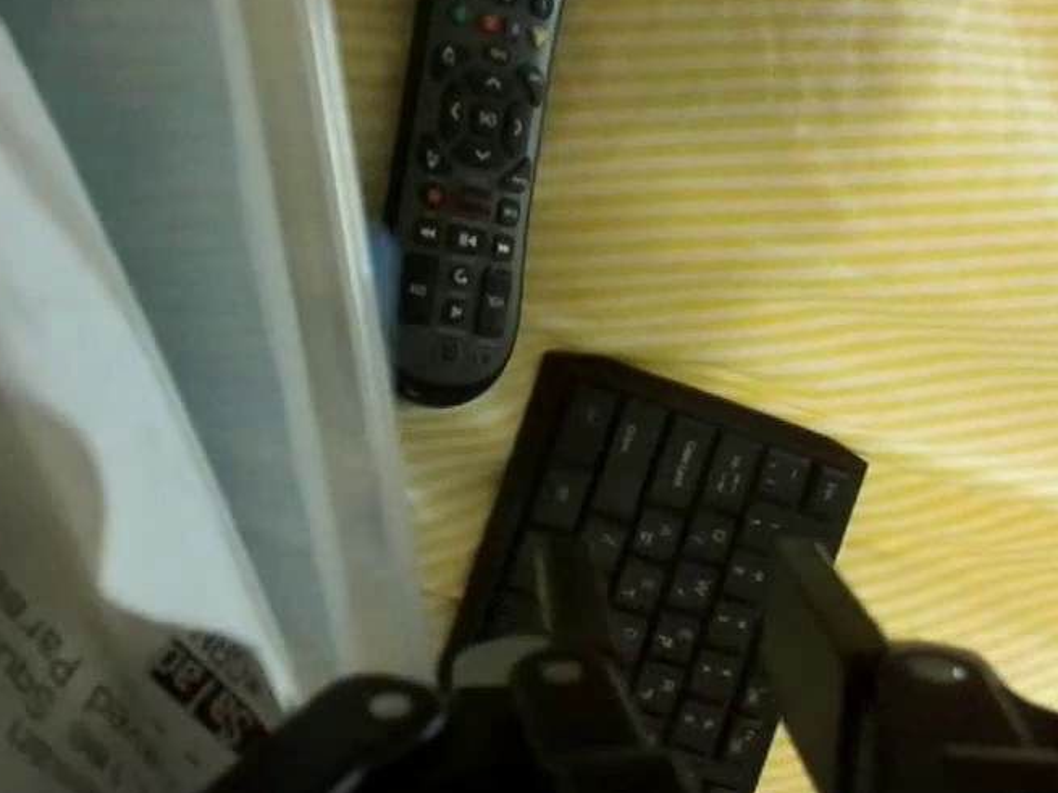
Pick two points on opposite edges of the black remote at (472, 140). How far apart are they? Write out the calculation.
True size ≈ 4.2 cm
Edges: (400, 131), (536, 149)
Size in the image = sqrt((536 - 400)^2 + (149 - 131)^2) = 137 px
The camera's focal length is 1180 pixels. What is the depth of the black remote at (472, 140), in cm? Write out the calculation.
Distance from the camera = focal length * true size / size in the image = 1180 * 4.2 / 137 = 36.2 cm
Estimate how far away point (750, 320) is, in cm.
41.8
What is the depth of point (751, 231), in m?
0.41
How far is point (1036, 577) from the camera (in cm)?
48.5
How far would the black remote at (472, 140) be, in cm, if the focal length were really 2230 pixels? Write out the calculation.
Distance from the camera = focal length * true size / size in the image = 2230 * 4.2 / 137 = 68.4 cm
